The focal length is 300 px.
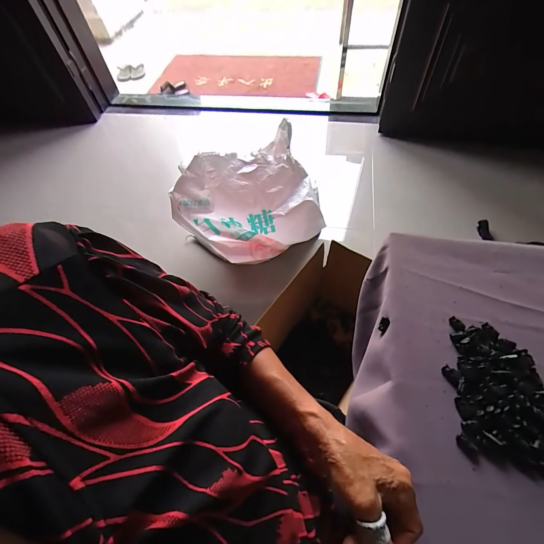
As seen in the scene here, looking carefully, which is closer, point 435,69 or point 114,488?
point 114,488

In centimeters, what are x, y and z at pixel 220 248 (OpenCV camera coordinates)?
(-16.4, -7.4, 95.4)

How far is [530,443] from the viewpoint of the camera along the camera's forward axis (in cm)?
31.3

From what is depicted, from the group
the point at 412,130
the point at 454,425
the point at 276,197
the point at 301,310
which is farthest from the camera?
the point at 412,130

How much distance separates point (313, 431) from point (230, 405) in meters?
0.094

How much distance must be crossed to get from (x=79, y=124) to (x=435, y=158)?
6.036 feet

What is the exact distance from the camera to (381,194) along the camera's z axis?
162.3 centimetres

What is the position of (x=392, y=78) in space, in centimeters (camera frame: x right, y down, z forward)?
(59.3, -94.7, 146.3)

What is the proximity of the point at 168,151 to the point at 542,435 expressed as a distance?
1896 mm

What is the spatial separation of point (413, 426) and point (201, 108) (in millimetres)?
1756

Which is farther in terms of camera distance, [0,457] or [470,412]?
[470,412]

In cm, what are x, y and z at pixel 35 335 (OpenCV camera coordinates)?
(-11.6, 3.1, 14.6)

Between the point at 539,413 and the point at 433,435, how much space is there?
4.39 inches

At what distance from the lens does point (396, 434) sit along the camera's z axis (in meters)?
0.336

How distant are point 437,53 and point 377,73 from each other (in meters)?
0.913

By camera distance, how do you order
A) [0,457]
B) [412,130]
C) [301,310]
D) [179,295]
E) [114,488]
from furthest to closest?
1. [412,130]
2. [301,310]
3. [179,295]
4. [114,488]
5. [0,457]

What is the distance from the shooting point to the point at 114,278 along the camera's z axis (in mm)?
186

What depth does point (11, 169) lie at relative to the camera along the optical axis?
1.638m

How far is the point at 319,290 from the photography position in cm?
93.9

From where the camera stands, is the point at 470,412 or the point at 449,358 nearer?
the point at 470,412

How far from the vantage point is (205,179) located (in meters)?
0.822

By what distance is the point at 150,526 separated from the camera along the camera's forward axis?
15.9 cm

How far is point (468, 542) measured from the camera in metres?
0.286
